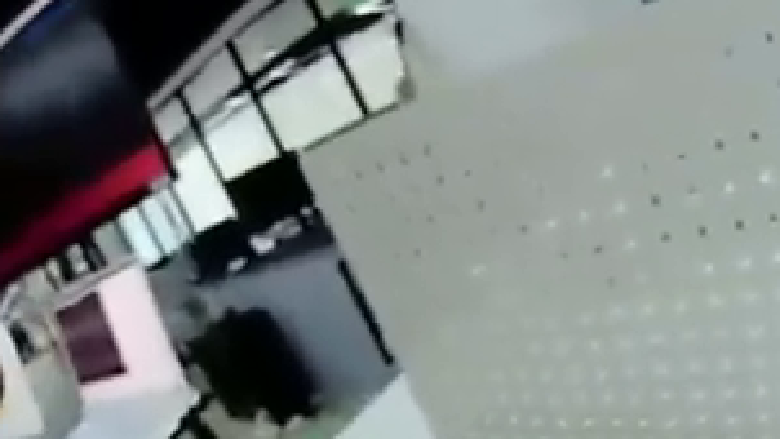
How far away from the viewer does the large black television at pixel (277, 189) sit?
321.8 cm.
